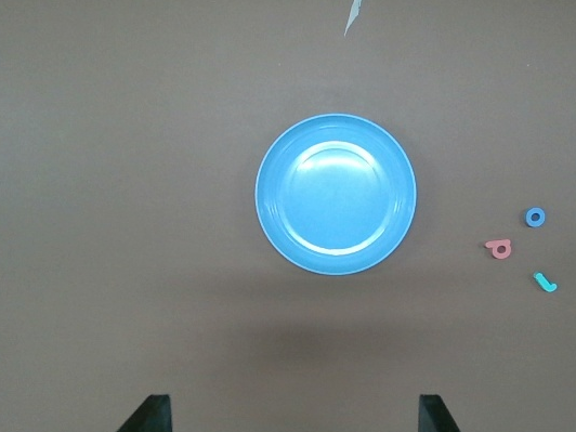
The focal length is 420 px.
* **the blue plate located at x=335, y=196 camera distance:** 53.4 cm
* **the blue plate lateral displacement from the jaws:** right 2.5 cm
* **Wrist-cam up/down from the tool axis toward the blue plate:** up
